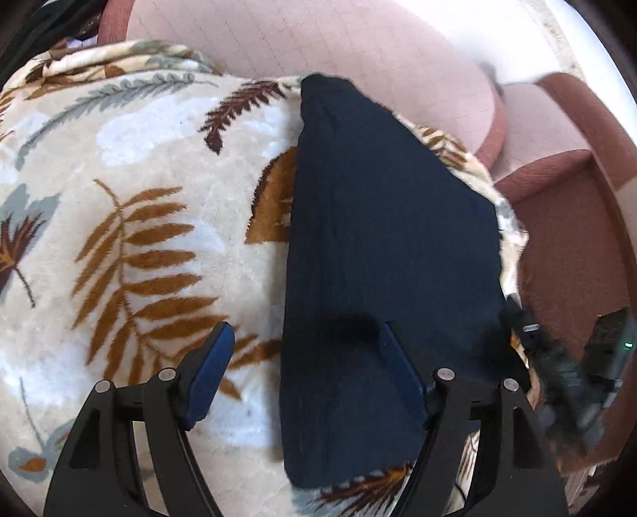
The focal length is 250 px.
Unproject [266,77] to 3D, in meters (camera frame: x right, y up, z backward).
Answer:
(-0.064, 0.265, -0.274)

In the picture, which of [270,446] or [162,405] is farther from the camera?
[270,446]

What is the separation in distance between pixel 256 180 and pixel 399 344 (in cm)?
17.0

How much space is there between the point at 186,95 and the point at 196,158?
0.101 m

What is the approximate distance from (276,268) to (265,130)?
0.151 meters

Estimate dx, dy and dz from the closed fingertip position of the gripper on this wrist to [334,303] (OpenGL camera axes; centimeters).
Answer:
(1.3, 1.2, -0.3)

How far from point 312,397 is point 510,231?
0.451 metres

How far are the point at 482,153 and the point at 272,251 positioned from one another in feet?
1.594

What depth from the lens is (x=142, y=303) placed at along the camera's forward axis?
12.7cm

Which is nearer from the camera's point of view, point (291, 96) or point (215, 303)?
point (215, 303)

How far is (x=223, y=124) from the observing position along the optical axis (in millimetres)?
205

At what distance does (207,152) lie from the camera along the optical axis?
0.188 m

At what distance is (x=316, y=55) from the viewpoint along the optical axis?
25.0 centimetres

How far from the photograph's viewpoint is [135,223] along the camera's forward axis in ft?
0.459

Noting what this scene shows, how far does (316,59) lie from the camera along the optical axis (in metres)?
0.254

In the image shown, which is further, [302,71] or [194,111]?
[302,71]

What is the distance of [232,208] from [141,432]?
171 mm

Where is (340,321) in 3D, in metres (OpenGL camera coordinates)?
(0.016, -0.032, -0.130)

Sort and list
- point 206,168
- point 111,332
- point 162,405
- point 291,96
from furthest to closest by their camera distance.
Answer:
point 291,96 → point 206,168 → point 111,332 → point 162,405

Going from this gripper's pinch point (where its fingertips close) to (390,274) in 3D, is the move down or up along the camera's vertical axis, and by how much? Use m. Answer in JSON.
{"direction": "up", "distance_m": 0.027}

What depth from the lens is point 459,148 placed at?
0.329 m

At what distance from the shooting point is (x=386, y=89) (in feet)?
0.949

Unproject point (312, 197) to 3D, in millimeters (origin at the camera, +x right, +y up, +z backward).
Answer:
(1, 42, -157)

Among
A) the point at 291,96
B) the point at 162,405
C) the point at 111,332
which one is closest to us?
the point at 162,405

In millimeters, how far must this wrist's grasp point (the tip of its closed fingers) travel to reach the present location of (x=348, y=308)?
23

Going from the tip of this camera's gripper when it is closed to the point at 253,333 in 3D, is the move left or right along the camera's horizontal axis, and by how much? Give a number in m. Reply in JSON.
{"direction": "left", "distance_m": 0.036}

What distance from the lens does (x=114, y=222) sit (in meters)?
0.131
